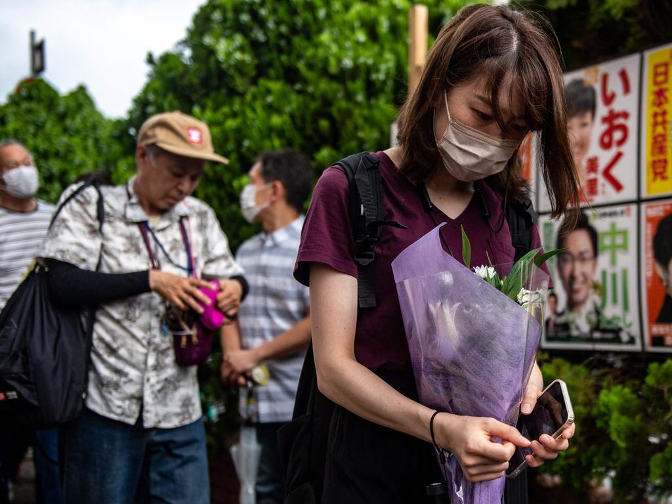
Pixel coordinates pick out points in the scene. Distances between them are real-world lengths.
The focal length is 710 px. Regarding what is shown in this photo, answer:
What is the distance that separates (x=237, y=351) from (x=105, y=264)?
1152 millimetres

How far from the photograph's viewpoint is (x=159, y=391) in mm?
2975

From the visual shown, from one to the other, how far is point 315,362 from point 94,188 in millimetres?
1688

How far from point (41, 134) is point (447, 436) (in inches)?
348

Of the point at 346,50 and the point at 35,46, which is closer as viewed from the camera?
the point at 346,50

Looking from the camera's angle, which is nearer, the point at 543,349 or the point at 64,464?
the point at 64,464

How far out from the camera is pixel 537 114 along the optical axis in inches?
66.7

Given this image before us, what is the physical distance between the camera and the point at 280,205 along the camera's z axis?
408 centimetres

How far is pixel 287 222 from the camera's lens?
408cm

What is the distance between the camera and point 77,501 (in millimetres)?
2869

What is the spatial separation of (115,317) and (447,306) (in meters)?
1.82

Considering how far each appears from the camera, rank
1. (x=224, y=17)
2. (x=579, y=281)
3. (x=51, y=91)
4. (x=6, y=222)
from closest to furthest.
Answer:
1. (x=579, y=281)
2. (x=6, y=222)
3. (x=224, y=17)
4. (x=51, y=91)

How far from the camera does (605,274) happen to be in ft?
10.9

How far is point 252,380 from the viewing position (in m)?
3.85

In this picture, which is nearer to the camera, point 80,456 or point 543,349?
point 80,456

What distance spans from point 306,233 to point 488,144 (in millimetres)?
500

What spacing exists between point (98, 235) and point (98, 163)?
535cm

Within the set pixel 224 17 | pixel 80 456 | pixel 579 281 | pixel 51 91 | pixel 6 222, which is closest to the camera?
pixel 80 456

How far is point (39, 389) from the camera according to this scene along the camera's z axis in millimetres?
2738

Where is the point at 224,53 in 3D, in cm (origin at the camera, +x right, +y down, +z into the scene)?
(-86, -153, 549)

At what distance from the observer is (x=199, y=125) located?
10.9ft

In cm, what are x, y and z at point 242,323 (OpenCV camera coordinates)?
(-52, 40, 398)

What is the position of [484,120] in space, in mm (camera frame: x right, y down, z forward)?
(363, -321, 1734)
